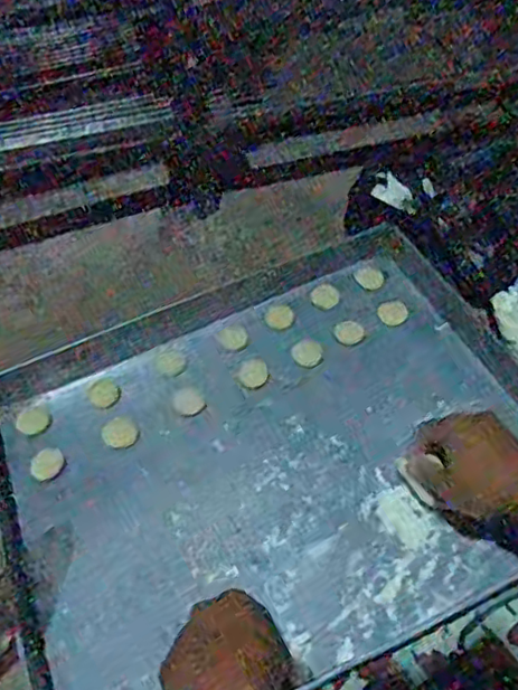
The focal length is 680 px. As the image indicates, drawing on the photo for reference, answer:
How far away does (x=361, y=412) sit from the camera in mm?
719

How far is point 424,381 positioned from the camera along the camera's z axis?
2.371 ft

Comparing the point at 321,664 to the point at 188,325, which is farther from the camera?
the point at 188,325

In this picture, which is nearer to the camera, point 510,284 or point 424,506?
point 424,506

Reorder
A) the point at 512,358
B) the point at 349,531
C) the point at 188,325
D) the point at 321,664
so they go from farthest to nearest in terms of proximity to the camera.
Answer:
the point at 188,325
the point at 512,358
the point at 349,531
the point at 321,664

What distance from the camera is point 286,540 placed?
2.087 feet

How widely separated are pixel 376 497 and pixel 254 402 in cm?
16.6

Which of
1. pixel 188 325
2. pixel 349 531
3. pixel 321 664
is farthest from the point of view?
pixel 188 325

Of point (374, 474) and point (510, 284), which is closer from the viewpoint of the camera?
point (374, 474)

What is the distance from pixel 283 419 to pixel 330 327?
133 millimetres

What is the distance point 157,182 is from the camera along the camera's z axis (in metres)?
0.911

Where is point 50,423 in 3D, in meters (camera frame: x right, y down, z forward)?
(-0.221, 0.083, 0.738)

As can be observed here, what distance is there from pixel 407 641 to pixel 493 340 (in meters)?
0.320

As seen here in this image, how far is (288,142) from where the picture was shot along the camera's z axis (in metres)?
0.868

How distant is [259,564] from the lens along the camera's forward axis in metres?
0.624

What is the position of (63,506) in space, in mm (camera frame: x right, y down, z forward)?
(-191, 157, 682)

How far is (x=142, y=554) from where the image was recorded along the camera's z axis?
643 mm

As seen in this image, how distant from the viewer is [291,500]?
662 mm

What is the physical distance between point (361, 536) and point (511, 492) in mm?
142

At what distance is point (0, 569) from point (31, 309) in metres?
0.341

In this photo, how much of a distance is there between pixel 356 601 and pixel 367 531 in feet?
0.212

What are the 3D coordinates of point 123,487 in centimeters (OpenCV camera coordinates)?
(-13.5, 14.2, 69.3)

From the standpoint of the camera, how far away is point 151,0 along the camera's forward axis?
0.808 meters
